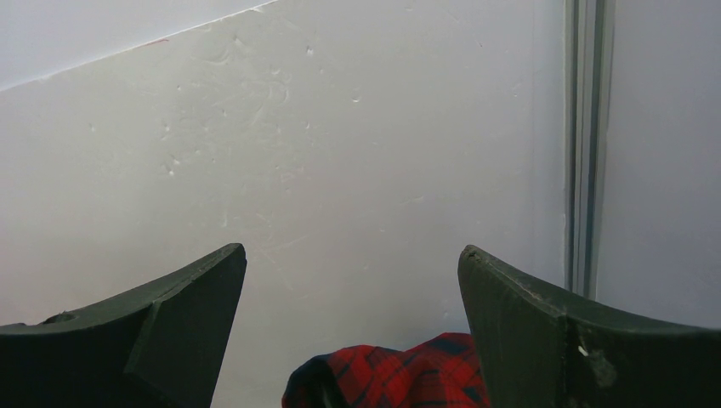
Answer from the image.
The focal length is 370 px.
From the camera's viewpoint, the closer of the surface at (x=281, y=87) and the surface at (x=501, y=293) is the surface at (x=501, y=293).
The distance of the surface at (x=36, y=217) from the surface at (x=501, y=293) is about 50.1 centimetres.
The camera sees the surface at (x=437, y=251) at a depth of 49.1 centimetres.
